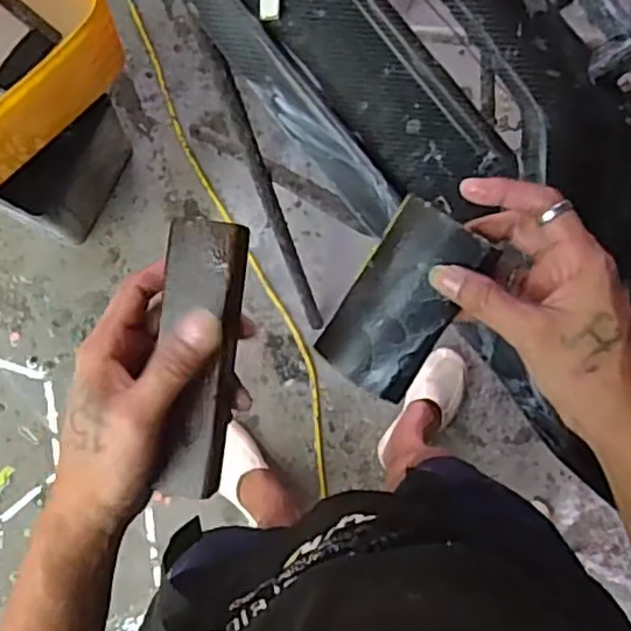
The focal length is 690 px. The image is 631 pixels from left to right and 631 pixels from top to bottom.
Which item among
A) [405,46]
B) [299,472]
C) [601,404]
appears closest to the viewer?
[601,404]

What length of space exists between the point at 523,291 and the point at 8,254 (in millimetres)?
1201

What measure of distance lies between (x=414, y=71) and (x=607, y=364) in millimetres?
339

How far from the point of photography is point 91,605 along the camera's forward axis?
371 millimetres

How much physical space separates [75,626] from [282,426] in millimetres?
1037

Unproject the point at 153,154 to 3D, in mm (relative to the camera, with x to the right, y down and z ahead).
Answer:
(-332, -330, 1410)

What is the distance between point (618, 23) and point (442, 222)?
14.96 inches

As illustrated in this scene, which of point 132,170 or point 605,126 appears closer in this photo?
point 605,126

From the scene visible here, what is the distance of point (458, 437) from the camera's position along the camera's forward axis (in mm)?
1422

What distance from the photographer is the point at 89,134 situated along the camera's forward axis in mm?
1105

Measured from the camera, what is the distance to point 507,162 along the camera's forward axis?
585mm

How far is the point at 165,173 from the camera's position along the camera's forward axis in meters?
1.407

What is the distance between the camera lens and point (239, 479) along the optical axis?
1.325 m

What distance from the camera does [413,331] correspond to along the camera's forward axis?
1.344 ft

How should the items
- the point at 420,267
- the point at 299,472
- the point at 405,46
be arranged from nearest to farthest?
the point at 420,267 → the point at 405,46 → the point at 299,472

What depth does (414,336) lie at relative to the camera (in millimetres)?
411

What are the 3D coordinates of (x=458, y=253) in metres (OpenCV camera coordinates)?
(0.082, -0.035, 0.395)

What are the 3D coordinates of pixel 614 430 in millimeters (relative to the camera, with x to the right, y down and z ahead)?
(151, 58, 356)

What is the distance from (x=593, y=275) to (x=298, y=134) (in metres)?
0.327

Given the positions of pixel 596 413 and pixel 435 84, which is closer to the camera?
pixel 596 413

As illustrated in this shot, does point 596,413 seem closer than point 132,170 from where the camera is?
Yes

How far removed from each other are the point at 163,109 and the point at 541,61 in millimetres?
1004

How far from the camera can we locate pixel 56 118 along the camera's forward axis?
1014mm
